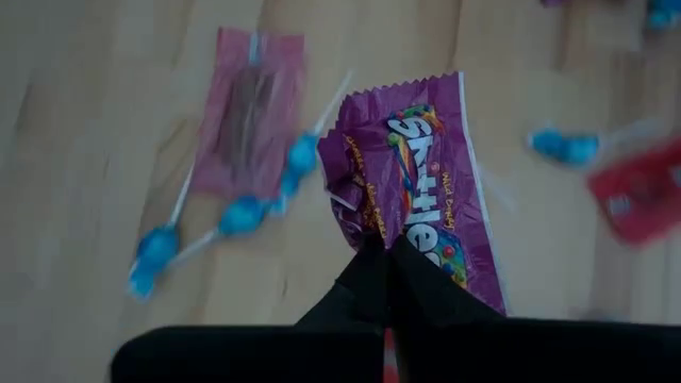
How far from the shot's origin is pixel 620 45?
0.806ft

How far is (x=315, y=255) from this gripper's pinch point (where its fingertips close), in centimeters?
11.5

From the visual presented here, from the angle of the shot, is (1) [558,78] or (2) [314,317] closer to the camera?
(2) [314,317]

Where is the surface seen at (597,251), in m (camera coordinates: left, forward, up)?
(-0.168, 0.227, -0.039)

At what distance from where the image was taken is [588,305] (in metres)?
0.22

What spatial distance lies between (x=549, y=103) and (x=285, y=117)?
182 mm

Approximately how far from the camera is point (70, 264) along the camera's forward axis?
0.21 m

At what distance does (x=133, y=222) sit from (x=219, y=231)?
0.06m

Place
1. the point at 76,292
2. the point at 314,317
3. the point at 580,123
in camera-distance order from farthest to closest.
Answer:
the point at 580,123 → the point at 76,292 → the point at 314,317

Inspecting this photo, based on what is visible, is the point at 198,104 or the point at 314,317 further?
the point at 198,104

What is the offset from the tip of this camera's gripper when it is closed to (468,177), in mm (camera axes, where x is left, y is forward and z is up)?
(-31, 5, 24)

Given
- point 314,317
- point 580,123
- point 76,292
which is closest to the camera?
point 314,317

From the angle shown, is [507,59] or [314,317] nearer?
[314,317]

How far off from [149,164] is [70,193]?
5.2cm

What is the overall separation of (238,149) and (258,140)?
0.01 m

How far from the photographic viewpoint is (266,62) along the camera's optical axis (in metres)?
0.23

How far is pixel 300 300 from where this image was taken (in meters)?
0.21

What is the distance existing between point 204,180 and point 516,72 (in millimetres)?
224

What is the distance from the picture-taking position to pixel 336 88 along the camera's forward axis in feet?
0.76

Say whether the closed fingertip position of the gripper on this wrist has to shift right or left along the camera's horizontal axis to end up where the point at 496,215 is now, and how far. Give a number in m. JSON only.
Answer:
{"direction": "right", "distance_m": 0.090}

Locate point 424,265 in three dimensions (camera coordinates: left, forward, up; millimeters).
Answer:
(-19, 83, -18)

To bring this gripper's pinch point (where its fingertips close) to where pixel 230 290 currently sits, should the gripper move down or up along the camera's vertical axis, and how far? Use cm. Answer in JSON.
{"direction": "down", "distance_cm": 4.3}

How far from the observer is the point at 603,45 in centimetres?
24.5

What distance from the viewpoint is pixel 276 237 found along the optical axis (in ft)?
0.72

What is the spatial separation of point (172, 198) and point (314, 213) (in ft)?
0.30

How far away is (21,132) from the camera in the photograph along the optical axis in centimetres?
22.1

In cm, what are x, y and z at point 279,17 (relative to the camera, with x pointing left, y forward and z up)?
(4.4, 23.7, 12.1)
